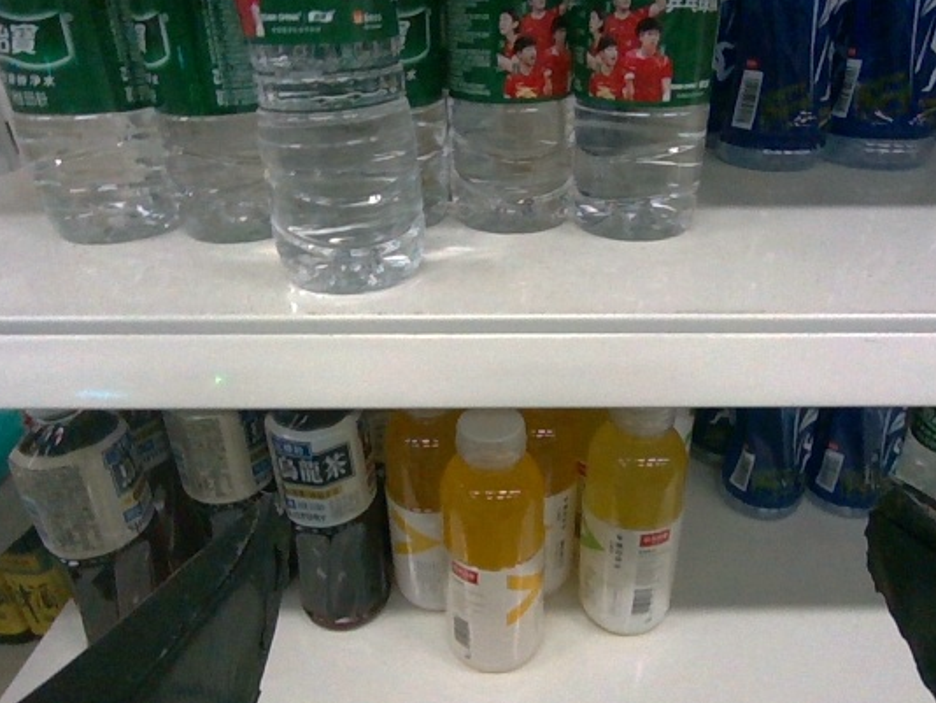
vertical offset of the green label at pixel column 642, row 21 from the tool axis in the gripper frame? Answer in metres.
up by 0.044 m

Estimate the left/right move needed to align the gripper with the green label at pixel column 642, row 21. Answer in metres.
right by 0.042 m

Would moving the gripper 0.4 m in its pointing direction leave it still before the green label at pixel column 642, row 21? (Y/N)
N

